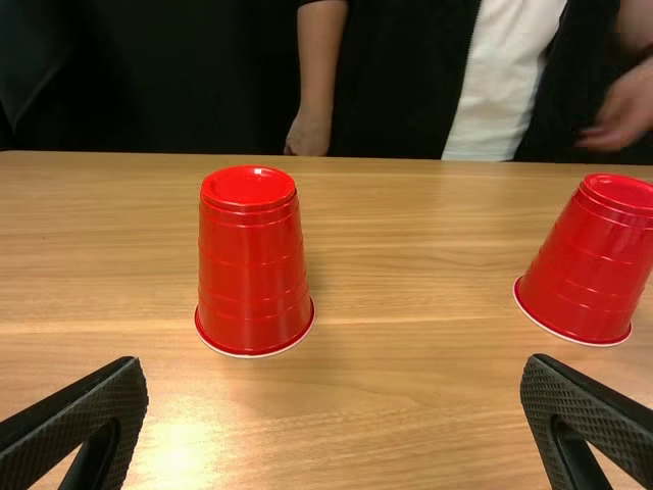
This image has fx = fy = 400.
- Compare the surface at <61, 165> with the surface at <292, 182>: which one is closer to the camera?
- the surface at <292, 182>
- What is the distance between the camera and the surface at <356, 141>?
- approximately 65.5 centimetres
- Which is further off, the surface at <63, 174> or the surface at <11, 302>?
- the surface at <63, 174>
